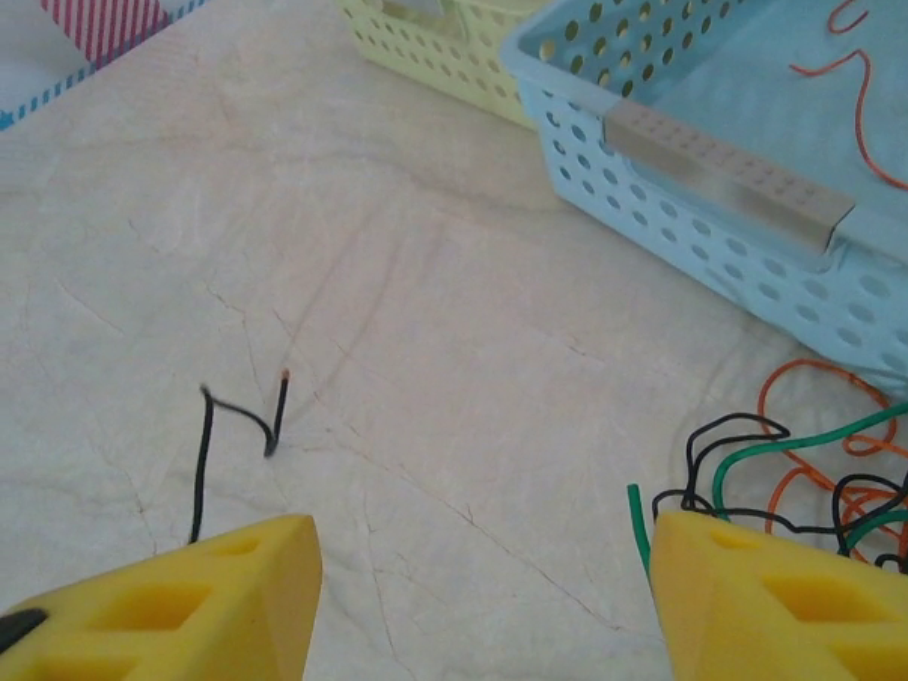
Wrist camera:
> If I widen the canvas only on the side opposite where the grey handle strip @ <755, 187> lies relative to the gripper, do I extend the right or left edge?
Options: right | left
left
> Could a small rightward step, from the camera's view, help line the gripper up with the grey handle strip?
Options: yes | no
yes
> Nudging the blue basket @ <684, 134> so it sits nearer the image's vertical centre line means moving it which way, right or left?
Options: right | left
left
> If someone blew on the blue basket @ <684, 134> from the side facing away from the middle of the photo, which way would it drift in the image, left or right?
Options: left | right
left
